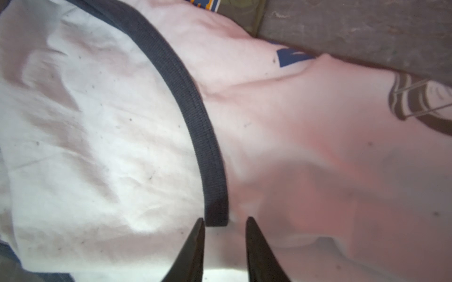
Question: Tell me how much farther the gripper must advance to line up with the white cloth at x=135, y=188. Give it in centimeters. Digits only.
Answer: 2.4

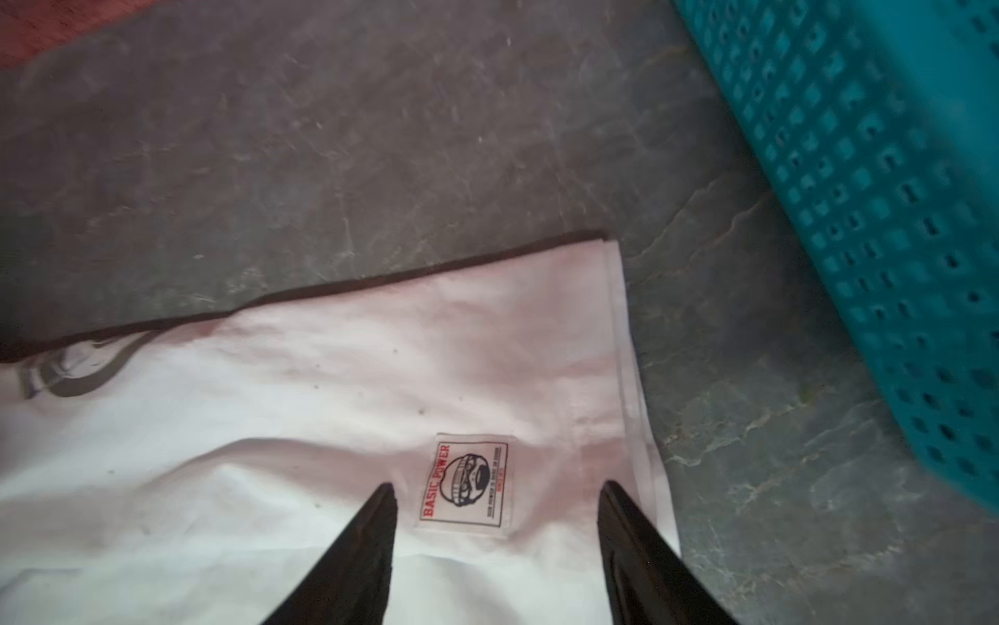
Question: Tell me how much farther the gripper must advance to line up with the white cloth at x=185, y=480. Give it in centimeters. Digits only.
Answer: 6.9

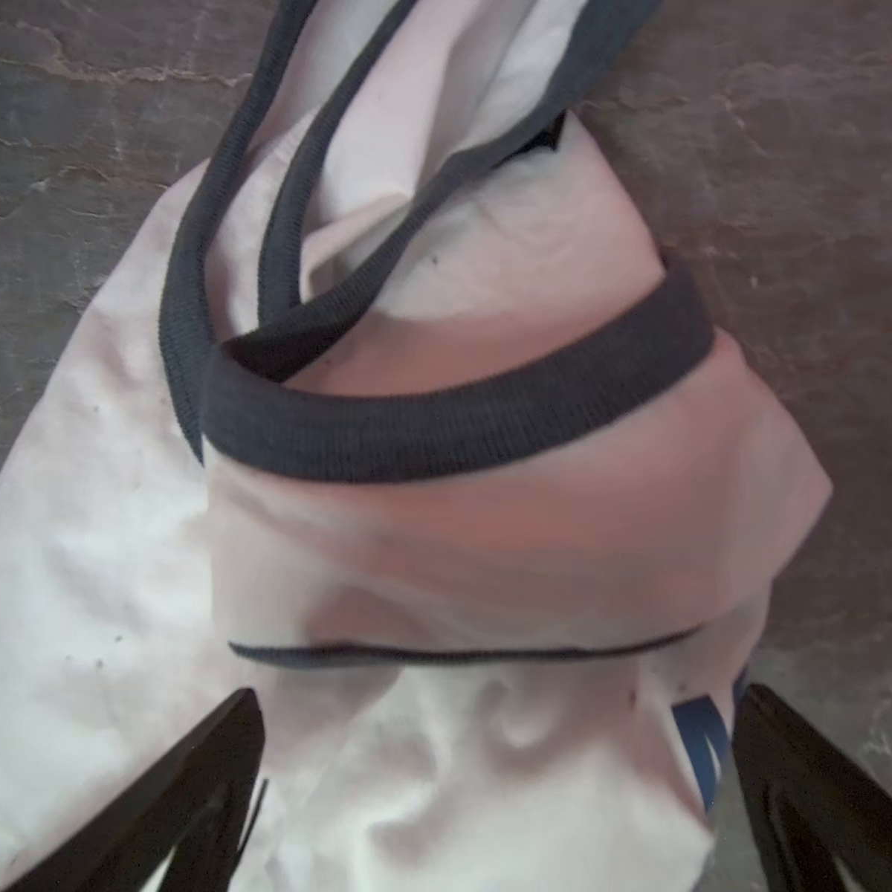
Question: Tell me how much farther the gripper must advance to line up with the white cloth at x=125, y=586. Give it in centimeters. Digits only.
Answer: 4.1

